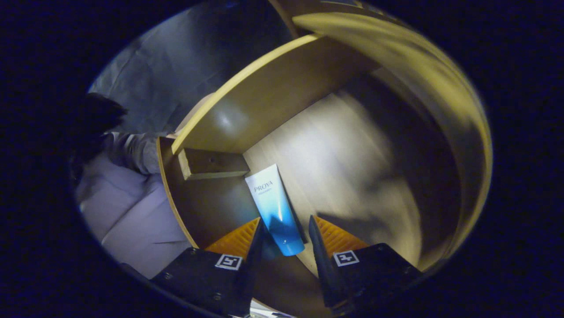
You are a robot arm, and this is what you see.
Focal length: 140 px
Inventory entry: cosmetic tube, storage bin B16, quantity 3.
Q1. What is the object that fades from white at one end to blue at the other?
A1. A cosmetic tube

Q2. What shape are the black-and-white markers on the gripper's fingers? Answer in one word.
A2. Square

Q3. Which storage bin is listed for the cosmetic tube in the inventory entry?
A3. The cosmetic tube is listed in storage bin B16.

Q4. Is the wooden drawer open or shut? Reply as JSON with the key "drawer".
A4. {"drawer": "open"}

Q5. Let me know the depth of the small wooden block at (213,163). No need to be exact.
A5. The distance from the camera to the small wooden block at (213,163) is 149 millimeters.

Q6. What is the depth value of the pulled-out wooden drawer at (335,145)? No need to be exact.
A6. Judging by eye, the pulled-out wooden drawer at (335,145) is 153 millimeters from the camera.

Q7. Give an estimate of the distance between the small wooden block at (213,163) and the blue-and-white cosmetic tube at (275,207). No need to be exact.
A7. The Euclidean distance from the small wooden block at (213,163) to the blue-and-white cosmetic tube at (275,207) measures 95 millimeters.

